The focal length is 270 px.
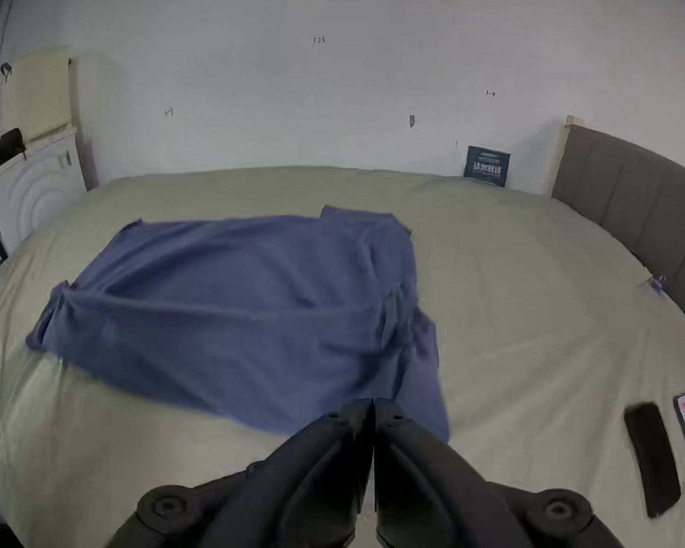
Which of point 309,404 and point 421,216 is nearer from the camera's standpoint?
point 309,404

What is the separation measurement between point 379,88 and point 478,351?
2.882 ft

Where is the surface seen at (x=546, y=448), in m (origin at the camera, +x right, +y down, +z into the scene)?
(0.181, 0.160, 0.162)

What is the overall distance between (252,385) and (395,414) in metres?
0.18

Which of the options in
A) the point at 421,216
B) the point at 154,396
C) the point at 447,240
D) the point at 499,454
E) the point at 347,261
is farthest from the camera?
the point at 421,216

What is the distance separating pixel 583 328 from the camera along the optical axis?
0.865 ft

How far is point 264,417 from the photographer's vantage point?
0.20 meters

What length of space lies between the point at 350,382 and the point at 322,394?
0.03 meters

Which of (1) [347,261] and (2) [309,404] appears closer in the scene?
(2) [309,404]

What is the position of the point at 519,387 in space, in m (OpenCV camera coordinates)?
(0.177, 0.116, 0.218)

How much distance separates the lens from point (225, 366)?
0.24 meters

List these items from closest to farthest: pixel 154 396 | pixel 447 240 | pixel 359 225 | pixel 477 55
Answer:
1. pixel 154 396
2. pixel 359 225
3. pixel 447 240
4. pixel 477 55

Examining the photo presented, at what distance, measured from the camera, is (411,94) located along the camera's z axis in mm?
768

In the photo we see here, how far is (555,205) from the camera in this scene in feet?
2.15

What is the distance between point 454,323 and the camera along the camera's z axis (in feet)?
0.96

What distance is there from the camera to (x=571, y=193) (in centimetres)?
65.6

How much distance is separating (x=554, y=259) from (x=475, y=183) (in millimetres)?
488

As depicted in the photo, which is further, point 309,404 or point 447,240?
point 447,240

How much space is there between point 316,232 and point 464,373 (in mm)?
281

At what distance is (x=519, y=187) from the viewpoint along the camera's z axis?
892 mm

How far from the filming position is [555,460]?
0.15m

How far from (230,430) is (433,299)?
10.65 inches

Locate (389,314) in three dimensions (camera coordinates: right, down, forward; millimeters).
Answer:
(49, 42, 275)
